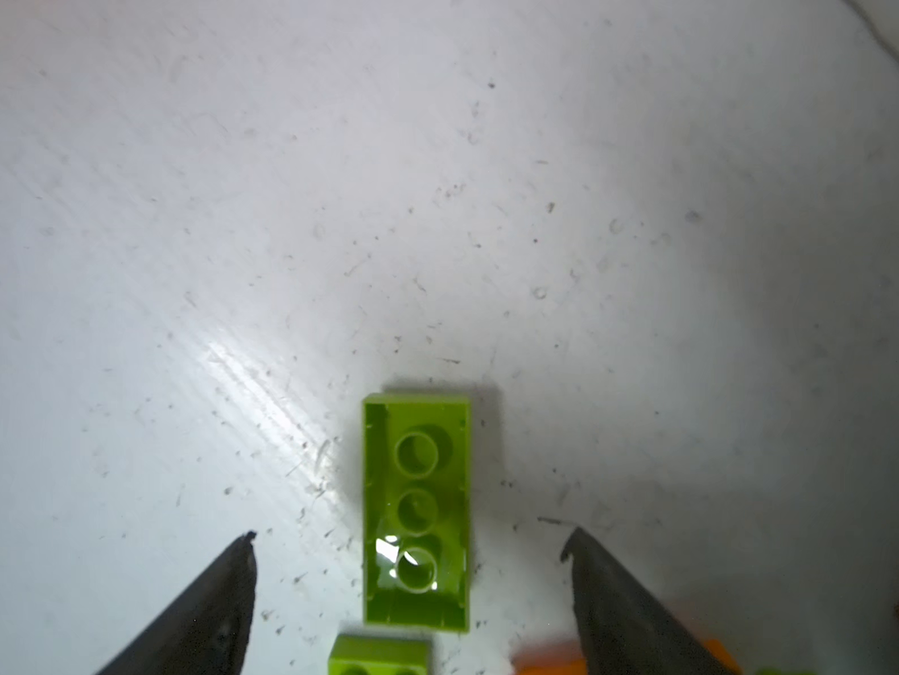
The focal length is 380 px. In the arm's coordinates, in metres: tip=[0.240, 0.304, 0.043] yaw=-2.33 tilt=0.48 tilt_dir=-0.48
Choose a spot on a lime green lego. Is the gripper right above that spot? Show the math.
Lime green lego: pixel (415, 425)
Going straight down, the gripper lands at: (421, 514)
Offset right in the image ~ -0.001 m
Offset up in the image ~ 0.025 m
Image right, in the arm's axes = (cos(yaw), sin(yaw)) = (cos(-2.33), sin(-2.33)) = (-0.688, -0.725)
Image up, in the arm's axes = (-sin(yaw), cos(yaw)) = (0.725, -0.688)
Move = offset right * image right + offset up * image up = -0.001 * (-0.688, -0.725) + 0.025 * (0.725, -0.688) = (0.019, -0.016) m
Target = tip + move = (0.240, 0.304) + (0.019, -0.016) = (0.259, 0.288) m
Length of the move = sqrt(0.019**2 + (-0.016)**2) = 0.025 m
Lined up (within 0.02 m)? 0.025 >= 0.02, so no
